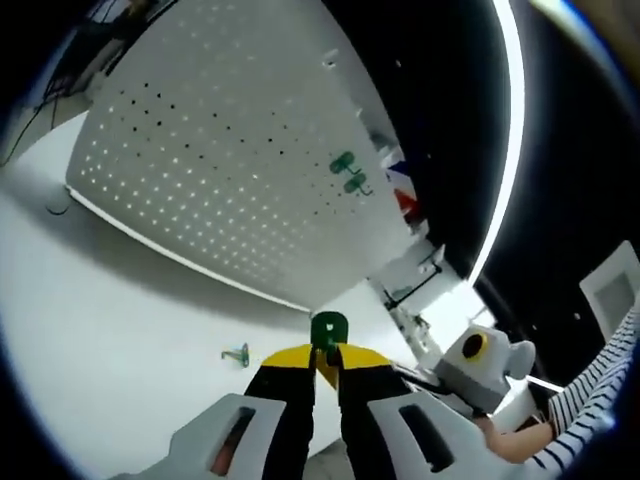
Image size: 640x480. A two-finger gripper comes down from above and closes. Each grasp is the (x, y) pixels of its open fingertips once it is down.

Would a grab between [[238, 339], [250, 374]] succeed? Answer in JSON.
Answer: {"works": true}

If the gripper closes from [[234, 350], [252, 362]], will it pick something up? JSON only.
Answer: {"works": true}

